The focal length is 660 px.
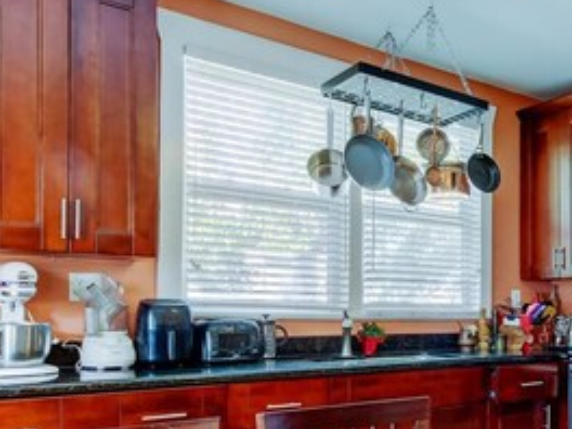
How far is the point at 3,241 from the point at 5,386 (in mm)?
634

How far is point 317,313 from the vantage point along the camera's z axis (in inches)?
137

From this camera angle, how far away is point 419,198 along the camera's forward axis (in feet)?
9.06

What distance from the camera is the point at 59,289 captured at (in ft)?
9.89

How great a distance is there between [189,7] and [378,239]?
57.6 inches

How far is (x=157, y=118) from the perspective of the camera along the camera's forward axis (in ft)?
9.78

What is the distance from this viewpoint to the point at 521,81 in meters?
4.12

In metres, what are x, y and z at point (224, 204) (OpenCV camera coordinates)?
(-0.27, -0.04, 3.34)

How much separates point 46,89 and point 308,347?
1602 mm

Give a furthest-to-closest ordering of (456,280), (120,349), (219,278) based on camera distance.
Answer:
(456,280) > (219,278) > (120,349)

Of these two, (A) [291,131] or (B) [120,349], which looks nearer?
(B) [120,349]

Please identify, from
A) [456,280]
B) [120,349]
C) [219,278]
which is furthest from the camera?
[456,280]

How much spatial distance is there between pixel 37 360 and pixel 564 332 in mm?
3026

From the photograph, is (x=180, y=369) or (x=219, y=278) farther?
(x=219, y=278)

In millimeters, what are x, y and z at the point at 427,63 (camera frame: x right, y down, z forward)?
(856, -893, 3969)

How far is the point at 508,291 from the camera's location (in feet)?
13.6

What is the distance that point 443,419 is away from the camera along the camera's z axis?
2955 mm

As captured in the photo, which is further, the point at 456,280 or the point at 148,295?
the point at 456,280

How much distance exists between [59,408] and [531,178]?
3.12 m

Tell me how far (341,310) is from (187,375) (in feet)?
4.08

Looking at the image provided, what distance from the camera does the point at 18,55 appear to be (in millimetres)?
2752

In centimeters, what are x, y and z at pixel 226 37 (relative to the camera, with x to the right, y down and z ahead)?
(-24, -82, 340)

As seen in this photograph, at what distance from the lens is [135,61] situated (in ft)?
9.69
